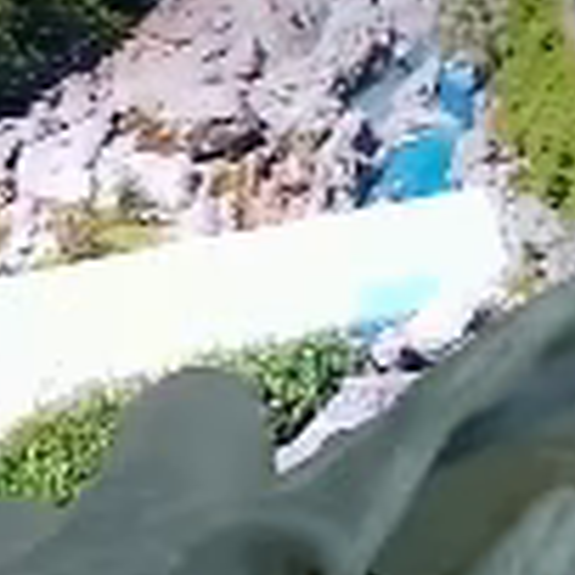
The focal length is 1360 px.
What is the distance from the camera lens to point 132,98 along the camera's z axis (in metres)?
0.616

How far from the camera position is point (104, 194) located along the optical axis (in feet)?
1.945

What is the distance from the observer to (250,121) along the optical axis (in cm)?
62.4

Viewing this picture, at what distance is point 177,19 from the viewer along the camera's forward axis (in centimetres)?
63.9

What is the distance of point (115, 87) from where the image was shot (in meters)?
0.616

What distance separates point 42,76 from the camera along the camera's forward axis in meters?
0.611
